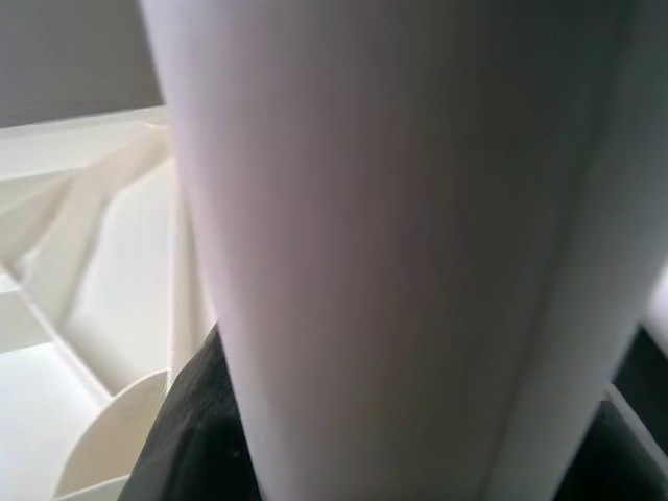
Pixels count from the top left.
camera depth of point (x=629, y=160):
54 mm
point (x=532, y=294) depth:
55 mm
point (x=595, y=323) range from camera:
63 mm
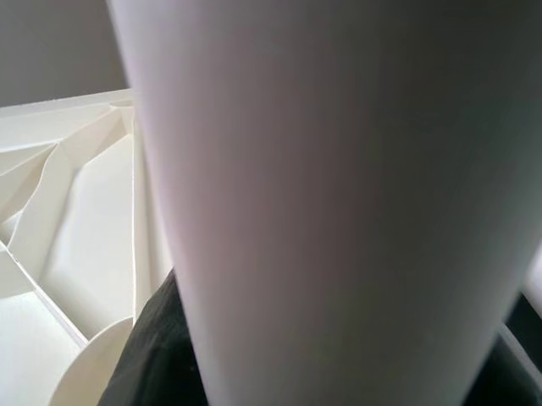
camera depth of point (x=397, y=24):
49 mm
point (x=321, y=267) depth:
58 mm
point (x=229, y=163) range from camera:
55 mm
